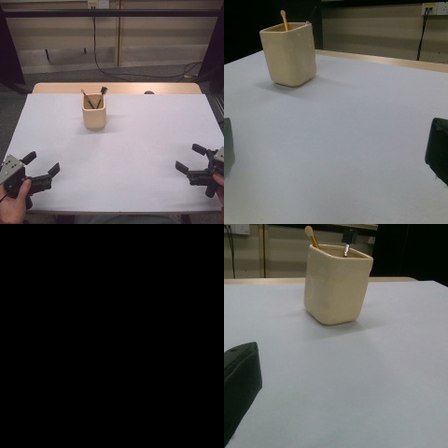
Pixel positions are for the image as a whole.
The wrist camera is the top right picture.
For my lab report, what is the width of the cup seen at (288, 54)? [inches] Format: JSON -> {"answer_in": 3.9}
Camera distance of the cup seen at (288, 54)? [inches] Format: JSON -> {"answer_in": 14.5}
